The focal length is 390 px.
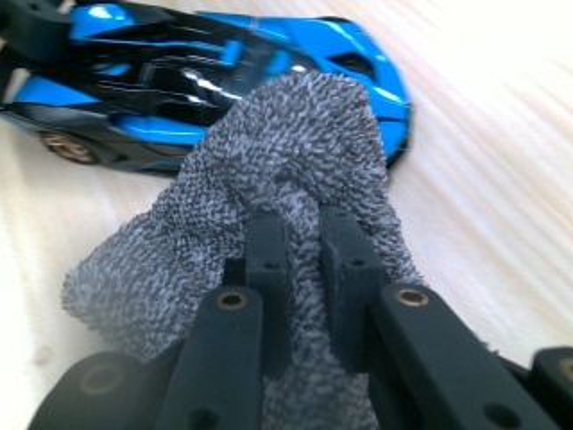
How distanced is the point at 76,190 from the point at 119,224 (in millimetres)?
25

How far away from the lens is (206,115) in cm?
12.6

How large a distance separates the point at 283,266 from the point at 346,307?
0.014 meters

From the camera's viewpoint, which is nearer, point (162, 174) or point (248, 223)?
point (248, 223)

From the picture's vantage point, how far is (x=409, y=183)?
0.142 m

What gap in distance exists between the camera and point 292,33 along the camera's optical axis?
142mm

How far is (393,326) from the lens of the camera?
6.3 centimetres

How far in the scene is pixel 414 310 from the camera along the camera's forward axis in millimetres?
66

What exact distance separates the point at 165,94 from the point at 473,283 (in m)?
0.116

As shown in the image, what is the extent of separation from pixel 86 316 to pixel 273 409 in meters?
0.047

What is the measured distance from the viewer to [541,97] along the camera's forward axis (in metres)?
0.157

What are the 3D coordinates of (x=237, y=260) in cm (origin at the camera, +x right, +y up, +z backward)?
(-1.1, -1.0, -8.3)

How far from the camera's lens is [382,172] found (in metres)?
0.093

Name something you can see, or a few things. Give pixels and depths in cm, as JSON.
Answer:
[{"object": "grey cloth", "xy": [278, 171], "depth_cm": 8.7}]

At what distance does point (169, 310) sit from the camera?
80 millimetres

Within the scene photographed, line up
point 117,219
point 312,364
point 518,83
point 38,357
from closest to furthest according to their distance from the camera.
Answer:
1. point 312,364
2. point 38,357
3. point 117,219
4. point 518,83

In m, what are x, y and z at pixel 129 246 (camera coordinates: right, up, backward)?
(-0.037, -0.007, -0.089)

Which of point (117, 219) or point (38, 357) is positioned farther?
point (117, 219)
